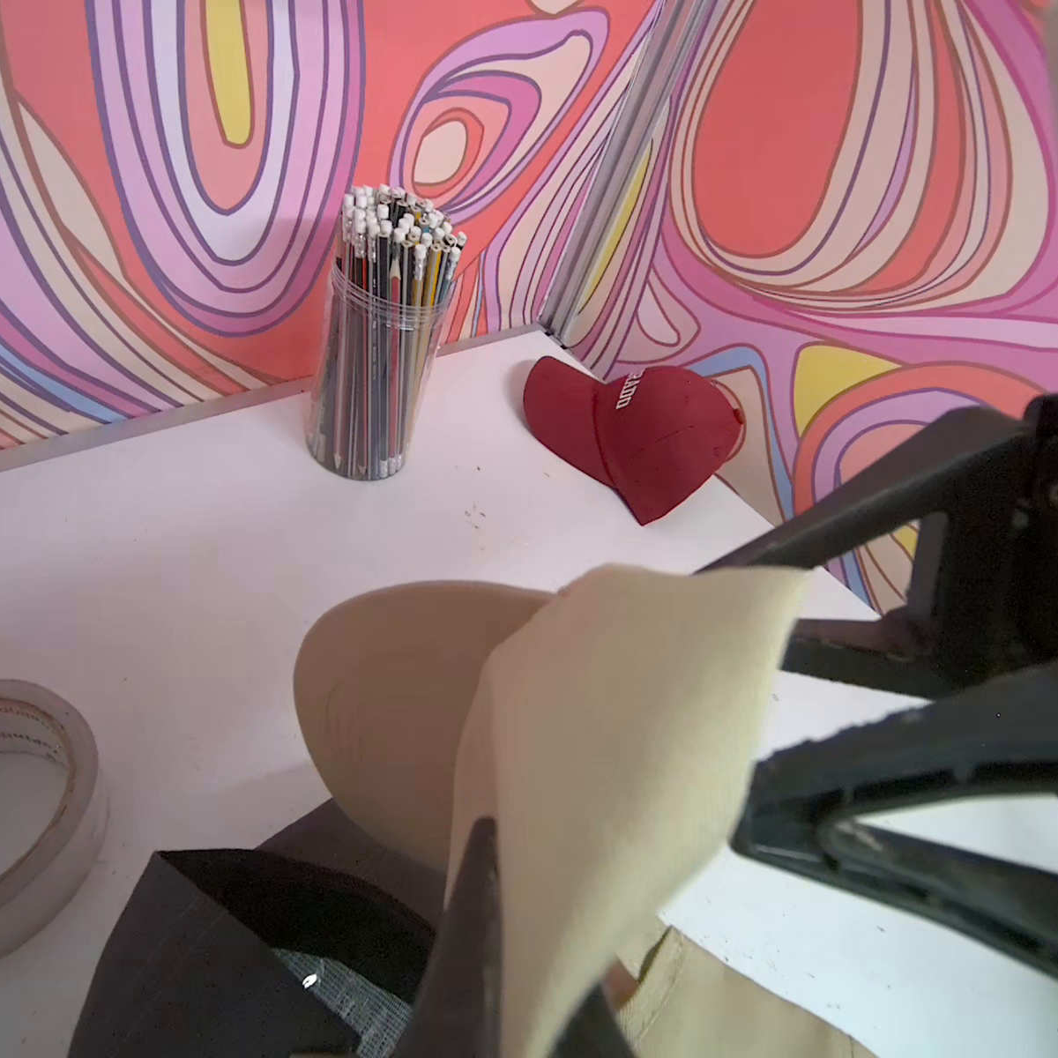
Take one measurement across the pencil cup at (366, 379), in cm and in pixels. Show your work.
Physical size ~ 7.6 cm
Endpoints: (319, 367), (421, 393)
Size in pixels = sqrt((421 - 319)**2 + (393 - 367)**2) = 105 px
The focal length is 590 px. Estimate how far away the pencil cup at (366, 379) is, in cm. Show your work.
Depth = focal length * physical size / size in pixels = 590 * 7.6 / 105 = 42.7 cm
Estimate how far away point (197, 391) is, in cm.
49.8
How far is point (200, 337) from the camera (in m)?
0.473
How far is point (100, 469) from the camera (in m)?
0.413
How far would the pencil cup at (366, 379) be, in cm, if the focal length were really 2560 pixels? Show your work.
Depth = focal length * physical size / size in pixels = 2560 * 7.6 / 105 = 185.3 cm
